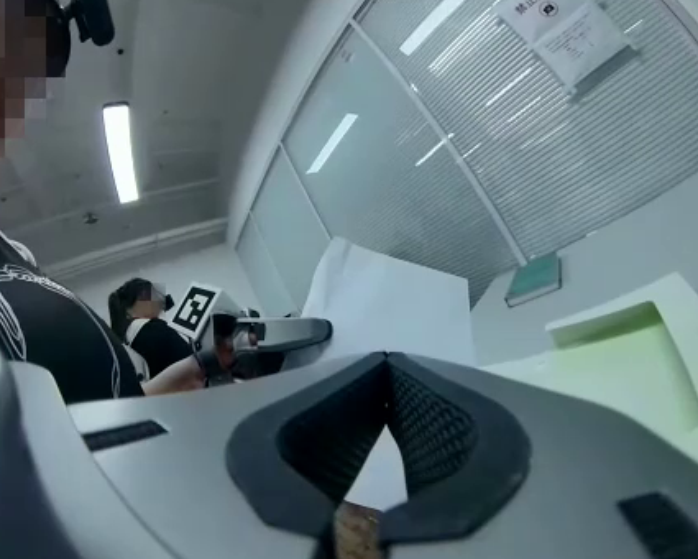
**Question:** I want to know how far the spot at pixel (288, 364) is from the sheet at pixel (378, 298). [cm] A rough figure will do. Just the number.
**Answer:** 13

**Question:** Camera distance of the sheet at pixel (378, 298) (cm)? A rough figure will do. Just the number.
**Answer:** 28

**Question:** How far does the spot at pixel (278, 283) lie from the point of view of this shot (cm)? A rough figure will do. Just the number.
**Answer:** 281

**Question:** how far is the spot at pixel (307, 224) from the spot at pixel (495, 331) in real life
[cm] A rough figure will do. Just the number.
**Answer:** 167

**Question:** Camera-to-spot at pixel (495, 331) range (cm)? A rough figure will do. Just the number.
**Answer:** 61

